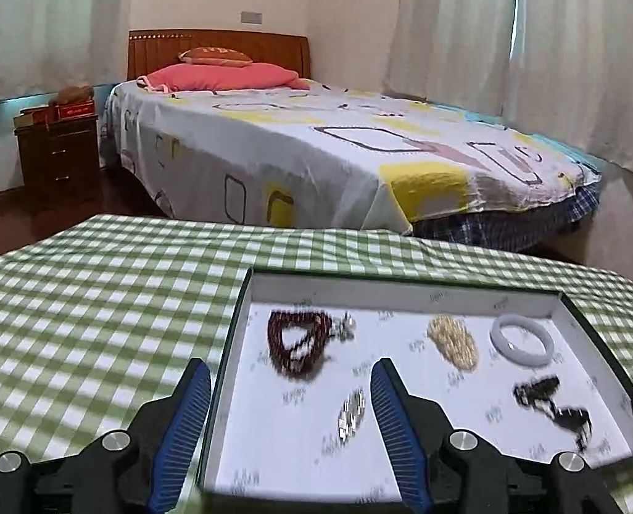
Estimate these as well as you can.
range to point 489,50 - 1.52 meters
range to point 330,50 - 2.48 meters
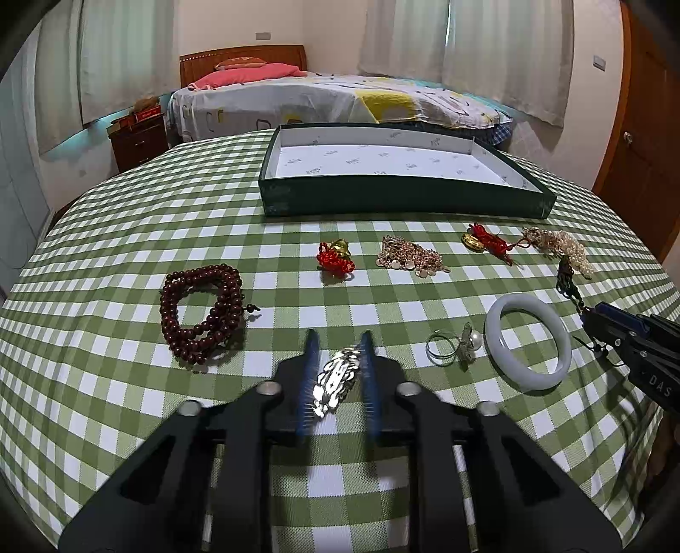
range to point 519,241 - 0.21 meters
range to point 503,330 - 0.14 meters
